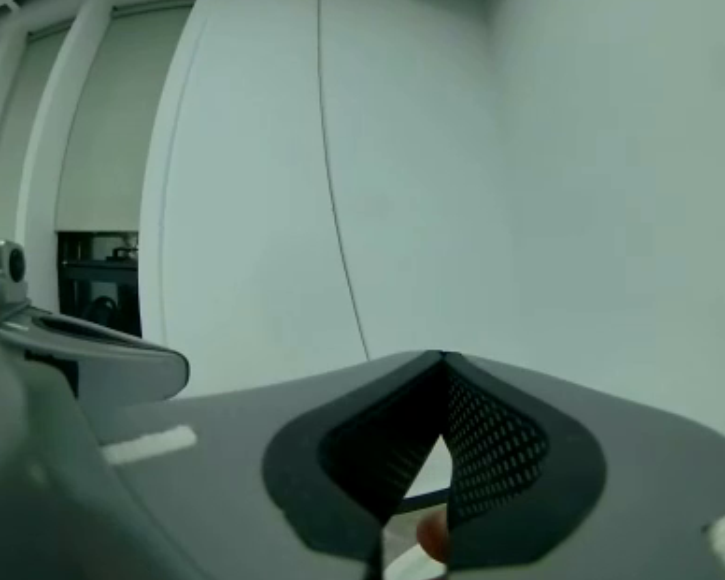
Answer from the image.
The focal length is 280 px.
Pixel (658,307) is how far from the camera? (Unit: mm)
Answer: Approximately 452 mm.
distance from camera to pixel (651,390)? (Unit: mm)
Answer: Approximately 491 mm.
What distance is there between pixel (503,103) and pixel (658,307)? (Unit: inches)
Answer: The distance is about 41.1 in.
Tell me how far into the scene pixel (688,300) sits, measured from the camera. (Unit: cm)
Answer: Approximately 36.7 cm.
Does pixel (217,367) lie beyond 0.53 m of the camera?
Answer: yep
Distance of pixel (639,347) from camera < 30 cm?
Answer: nope
